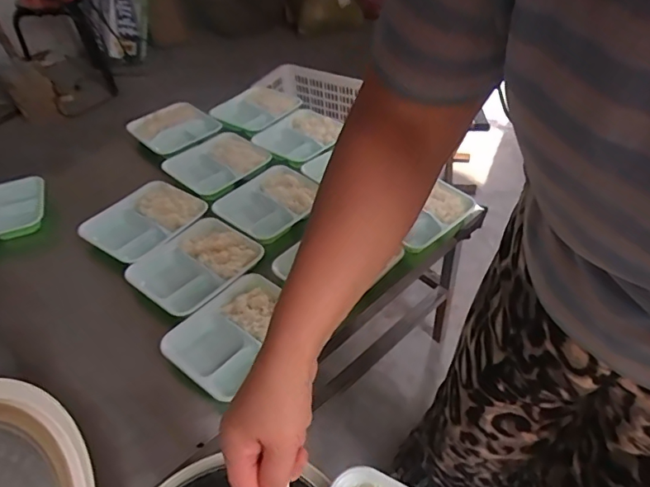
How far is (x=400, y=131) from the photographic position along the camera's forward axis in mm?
380

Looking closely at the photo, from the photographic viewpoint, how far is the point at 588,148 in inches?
9.79

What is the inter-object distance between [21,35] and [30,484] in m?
2.522

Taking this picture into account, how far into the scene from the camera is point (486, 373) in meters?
0.572

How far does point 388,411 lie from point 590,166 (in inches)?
48.00

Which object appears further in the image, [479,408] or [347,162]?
[479,408]

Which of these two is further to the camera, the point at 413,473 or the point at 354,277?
the point at 413,473

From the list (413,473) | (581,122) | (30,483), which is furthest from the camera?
(413,473)

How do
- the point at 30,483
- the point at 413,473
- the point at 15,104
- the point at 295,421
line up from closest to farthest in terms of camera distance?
1. the point at 295,421
2. the point at 30,483
3. the point at 413,473
4. the point at 15,104

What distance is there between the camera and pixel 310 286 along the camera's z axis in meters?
0.376

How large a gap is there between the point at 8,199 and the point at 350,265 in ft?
3.356

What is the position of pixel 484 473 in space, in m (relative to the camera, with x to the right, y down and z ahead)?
(0.255, 0.368, 0.755)

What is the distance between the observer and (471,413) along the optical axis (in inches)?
25.39

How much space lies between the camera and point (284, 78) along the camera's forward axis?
218.1 cm

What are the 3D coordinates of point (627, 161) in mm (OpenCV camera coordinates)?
(154, -42, 233)

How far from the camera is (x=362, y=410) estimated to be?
4.489ft

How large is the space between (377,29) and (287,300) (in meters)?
0.215

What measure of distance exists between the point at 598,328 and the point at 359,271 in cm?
18.8

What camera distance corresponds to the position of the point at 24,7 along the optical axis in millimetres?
2244

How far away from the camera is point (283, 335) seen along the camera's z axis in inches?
14.79

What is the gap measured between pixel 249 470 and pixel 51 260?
0.746 meters

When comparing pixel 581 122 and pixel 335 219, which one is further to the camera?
pixel 335 219

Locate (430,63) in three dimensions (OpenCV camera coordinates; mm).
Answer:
(72, -121, 322)
